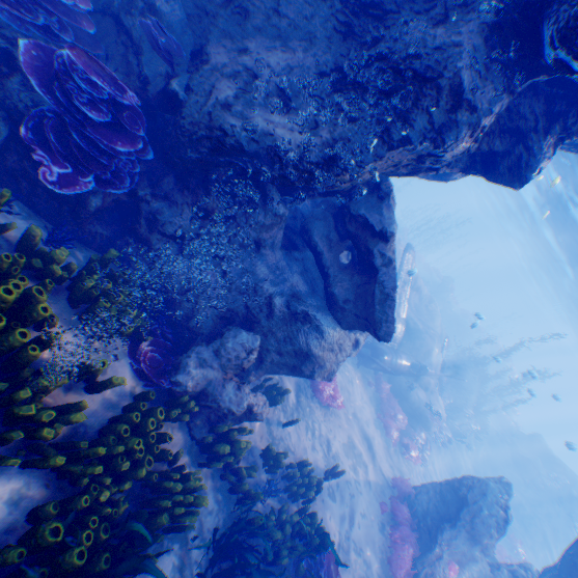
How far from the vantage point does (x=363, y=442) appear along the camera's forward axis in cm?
1257

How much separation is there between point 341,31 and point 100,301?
5.80m

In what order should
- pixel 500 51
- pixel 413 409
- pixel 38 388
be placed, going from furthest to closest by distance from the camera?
pixel 413 409 → pixel 500 51 → pixel 38 388

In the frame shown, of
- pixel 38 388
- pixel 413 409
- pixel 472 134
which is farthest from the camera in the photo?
pixel 413 409

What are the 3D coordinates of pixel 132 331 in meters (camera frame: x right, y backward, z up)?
(-2.70, -5.88, -0.76)

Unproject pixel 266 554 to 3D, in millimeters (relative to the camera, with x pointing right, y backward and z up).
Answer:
(-455, -6569, -5445)

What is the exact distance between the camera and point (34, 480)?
12.5ft

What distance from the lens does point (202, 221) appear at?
6.61 m

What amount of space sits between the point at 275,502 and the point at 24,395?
6.23 m

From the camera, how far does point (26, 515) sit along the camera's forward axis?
365 cm

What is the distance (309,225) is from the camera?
784 centimetres

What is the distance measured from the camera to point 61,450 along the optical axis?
417 cm

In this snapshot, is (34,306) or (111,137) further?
(111,137)

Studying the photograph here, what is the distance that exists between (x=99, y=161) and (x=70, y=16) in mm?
2458

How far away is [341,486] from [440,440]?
587 inches

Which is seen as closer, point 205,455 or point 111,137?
point 111,137

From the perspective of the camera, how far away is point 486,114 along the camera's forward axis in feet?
17.0

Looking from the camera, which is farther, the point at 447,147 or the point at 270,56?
the point at 270,56

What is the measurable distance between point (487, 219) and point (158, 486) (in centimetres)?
7418

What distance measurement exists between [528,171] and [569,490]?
31911mm

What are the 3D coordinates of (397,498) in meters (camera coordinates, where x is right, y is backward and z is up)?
(4.07, -11.79, -7.82)

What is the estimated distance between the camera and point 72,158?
520 cm

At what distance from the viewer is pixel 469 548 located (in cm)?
979
